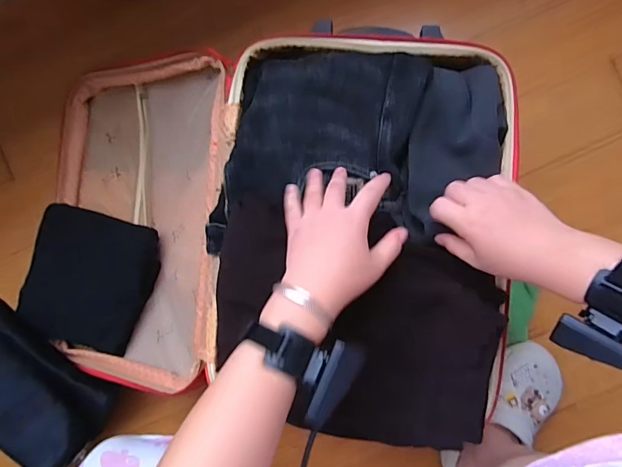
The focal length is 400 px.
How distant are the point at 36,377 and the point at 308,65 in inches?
23.44

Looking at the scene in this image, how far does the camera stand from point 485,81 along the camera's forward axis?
49.4 centimetres

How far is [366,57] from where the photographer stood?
46.0 centimetres

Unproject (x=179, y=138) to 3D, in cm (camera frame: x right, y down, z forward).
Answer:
(-20.6, -14.9, 63.4)

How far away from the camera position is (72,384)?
1.972ft

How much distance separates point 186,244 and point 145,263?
0.317ft

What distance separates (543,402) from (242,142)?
57.2 cm

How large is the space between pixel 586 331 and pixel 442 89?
303mm

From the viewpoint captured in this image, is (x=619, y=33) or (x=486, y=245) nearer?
(x=486, y=245)

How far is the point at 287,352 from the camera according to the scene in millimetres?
322

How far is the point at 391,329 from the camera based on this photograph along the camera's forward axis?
45.9 cm

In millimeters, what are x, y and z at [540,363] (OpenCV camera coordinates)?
(348, 197, 613)

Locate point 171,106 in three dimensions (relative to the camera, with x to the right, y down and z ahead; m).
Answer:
(-0.218, -0.199, 0.632)

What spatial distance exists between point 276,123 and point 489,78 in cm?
26.7

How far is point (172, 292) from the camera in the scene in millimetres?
632

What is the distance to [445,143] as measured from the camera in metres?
0.485

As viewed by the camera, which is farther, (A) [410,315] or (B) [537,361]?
(B) [537,361]

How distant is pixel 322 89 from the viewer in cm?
47.9

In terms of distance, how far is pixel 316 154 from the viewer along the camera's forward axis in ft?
1.634

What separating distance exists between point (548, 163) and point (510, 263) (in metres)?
0.447

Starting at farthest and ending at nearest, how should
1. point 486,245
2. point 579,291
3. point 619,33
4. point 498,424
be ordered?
point 619,33
point 498,424
point 486,245
point 579,291

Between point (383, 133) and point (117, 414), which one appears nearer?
point (383, 133)

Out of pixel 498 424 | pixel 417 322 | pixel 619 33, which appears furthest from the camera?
pixel 619 33
